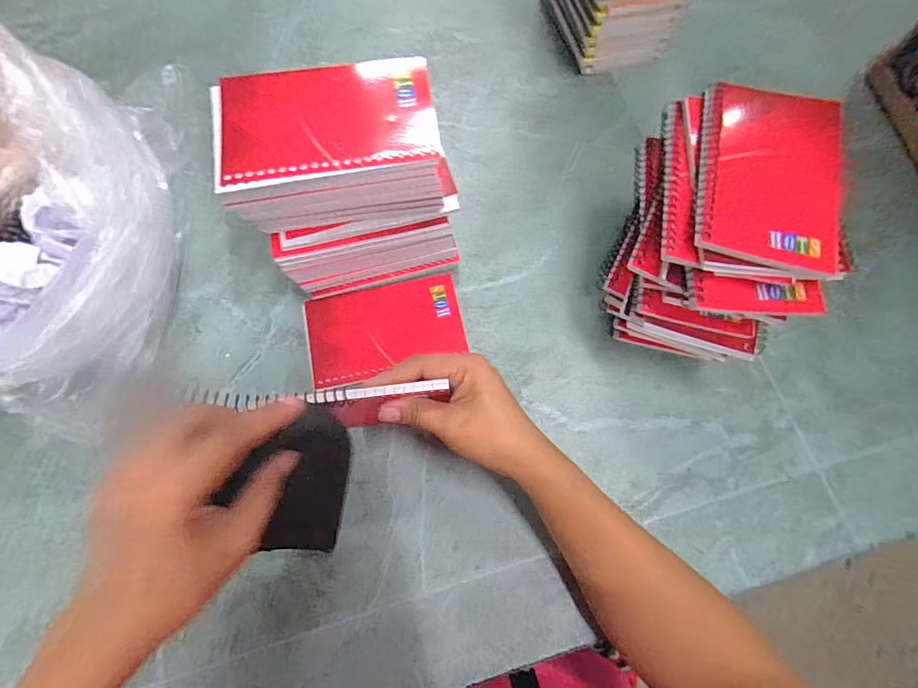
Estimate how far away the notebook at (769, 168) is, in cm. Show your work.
Edge pixels: (769, 91), (770, 267)
Actual size ≈ 11.0 cm
Apparent size = √((770 - 769)² + (267 - 91)²) = 176 px
Focal length ≈ 440 px
Depth = focal length · actual size / apparent size = 440 · 11.0 / 176 = 27.5 cm
